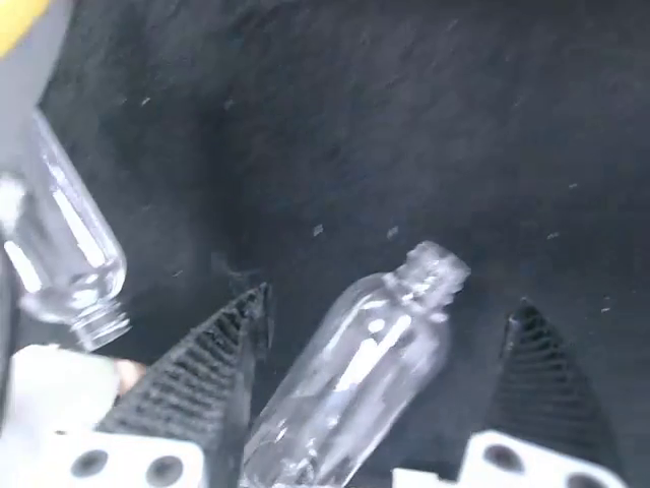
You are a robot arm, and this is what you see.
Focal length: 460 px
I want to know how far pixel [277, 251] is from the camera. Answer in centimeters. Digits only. 18.9
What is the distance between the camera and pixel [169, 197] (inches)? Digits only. 7.7
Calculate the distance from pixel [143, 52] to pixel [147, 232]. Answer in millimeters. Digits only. 74
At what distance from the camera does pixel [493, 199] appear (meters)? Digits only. 0.164
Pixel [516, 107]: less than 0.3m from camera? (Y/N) Y.
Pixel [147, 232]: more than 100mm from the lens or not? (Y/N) Y.
